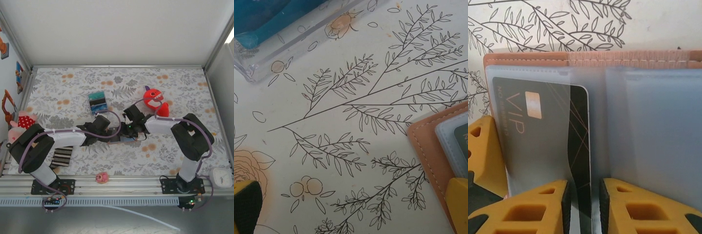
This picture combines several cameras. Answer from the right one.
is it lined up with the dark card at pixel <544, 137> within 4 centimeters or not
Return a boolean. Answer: True
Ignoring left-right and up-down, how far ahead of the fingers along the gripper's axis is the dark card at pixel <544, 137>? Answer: Around 0.013 meters
